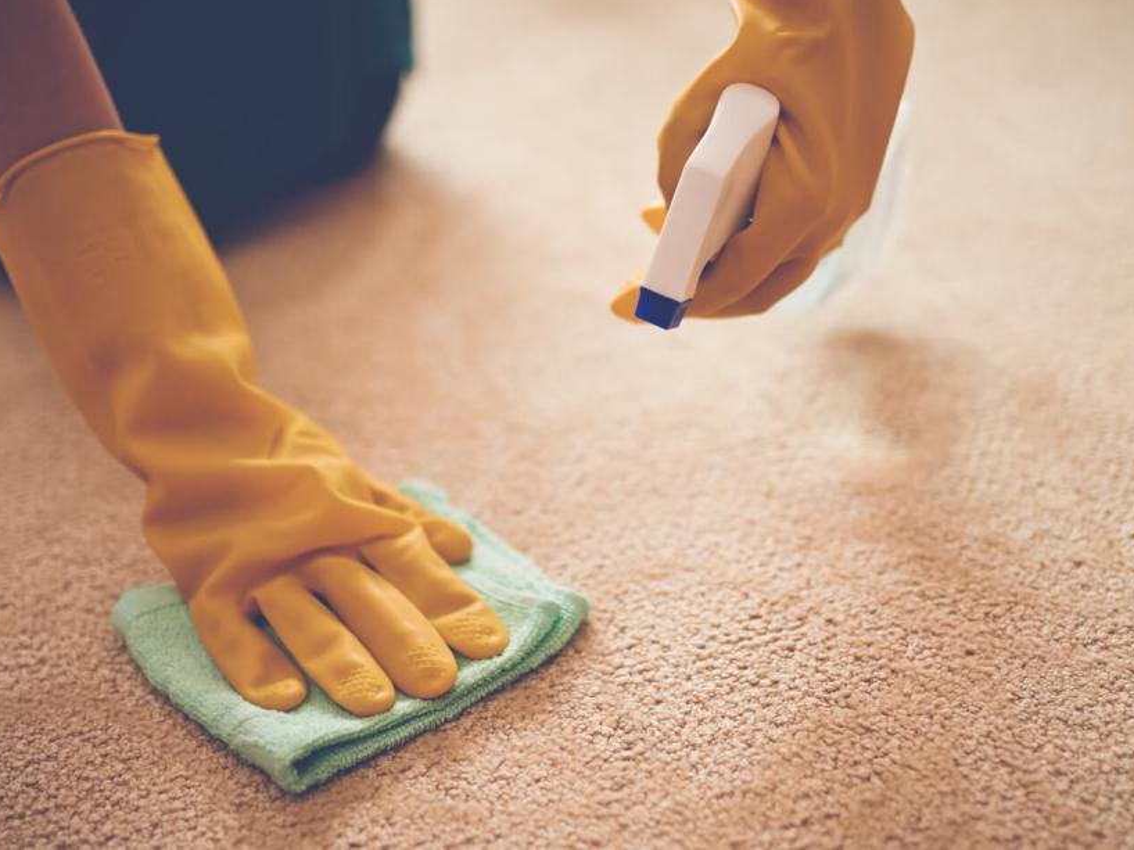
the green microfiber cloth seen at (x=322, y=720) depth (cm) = 50.7
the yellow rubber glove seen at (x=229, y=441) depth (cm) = 55.5
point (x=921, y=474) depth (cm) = 62.0
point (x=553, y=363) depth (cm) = 70.8
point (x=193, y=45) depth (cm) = 76.5
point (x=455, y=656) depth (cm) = 53.4
